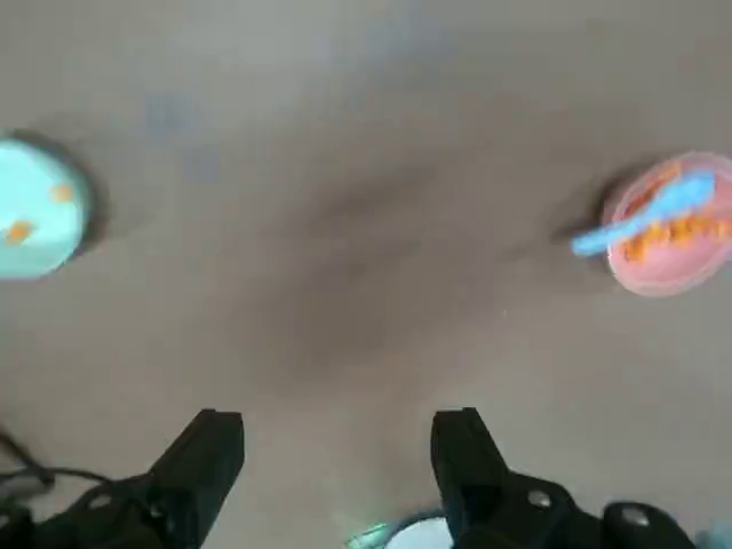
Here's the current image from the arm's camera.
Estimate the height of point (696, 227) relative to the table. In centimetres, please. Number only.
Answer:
3.1
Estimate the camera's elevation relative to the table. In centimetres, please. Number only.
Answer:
42.4
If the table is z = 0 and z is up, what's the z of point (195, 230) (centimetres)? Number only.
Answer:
0.0
